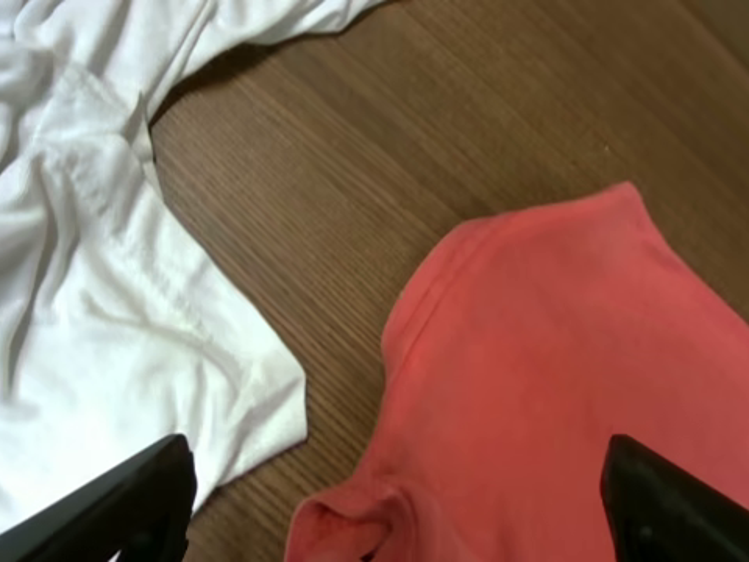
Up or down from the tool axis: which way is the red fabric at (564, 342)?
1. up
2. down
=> 2. down
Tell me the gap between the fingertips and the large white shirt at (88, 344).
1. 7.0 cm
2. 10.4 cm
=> 2. 10.4 cm
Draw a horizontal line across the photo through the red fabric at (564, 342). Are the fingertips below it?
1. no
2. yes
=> 2. yes
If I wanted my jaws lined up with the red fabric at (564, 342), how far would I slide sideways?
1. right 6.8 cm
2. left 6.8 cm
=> 1. right 6.8 cm
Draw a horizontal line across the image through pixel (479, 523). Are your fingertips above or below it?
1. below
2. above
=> 2. above
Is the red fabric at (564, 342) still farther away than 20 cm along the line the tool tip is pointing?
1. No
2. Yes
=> 1. No
